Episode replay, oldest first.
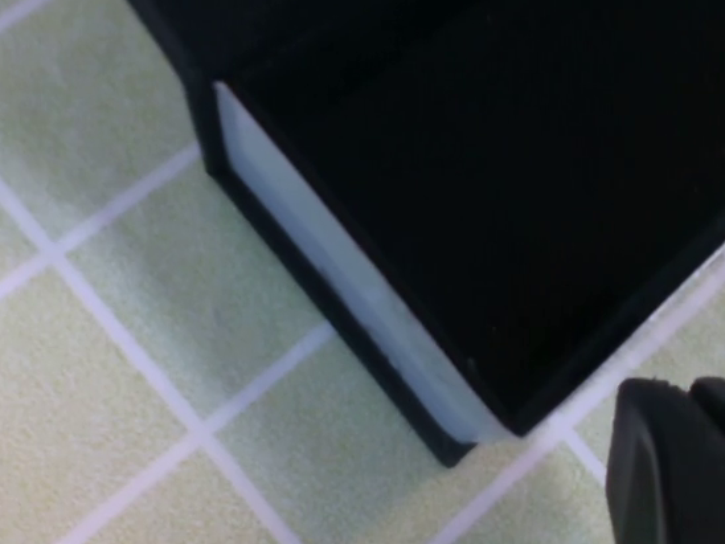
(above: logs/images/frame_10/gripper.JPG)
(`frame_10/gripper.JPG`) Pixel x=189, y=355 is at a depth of 13.8 cm.
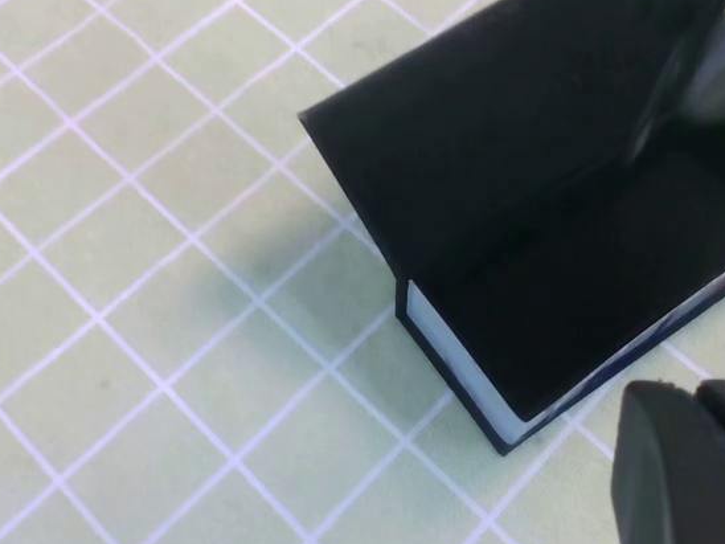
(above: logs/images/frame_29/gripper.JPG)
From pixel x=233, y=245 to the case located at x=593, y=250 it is 14.2 cm.
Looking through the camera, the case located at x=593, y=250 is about 27.5 cm away.
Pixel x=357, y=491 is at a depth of 28.6 cm.
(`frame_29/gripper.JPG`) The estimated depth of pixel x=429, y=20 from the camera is 36.9 cm.
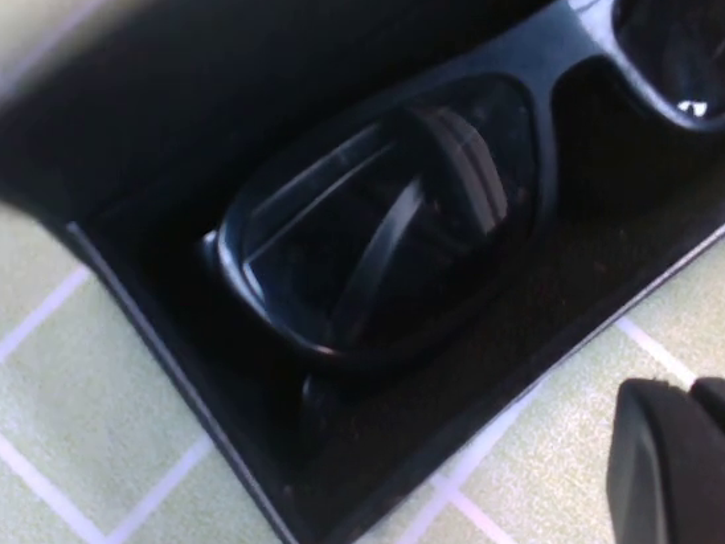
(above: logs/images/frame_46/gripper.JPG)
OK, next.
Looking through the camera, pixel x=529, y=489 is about 15.1 cm away.
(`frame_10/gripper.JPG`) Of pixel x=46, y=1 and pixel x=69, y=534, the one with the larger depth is pixel x=46, y=1.
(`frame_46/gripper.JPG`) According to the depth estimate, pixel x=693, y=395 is 10.6 cm from the camera.
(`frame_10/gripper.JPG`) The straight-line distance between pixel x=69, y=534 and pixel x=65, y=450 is 1.3 cm.
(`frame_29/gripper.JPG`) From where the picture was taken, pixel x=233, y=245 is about 32.7 cm away.
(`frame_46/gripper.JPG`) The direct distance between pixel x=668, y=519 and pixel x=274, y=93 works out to 8.4 cm.
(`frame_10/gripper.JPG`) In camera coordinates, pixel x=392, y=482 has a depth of 13.6 cm.
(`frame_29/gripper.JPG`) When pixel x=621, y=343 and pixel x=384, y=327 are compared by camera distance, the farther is pixel x=384, y=327.
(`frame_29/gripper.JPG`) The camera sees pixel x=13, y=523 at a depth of 28.7 cm.
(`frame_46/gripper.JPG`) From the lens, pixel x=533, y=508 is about 15.0 cm away.
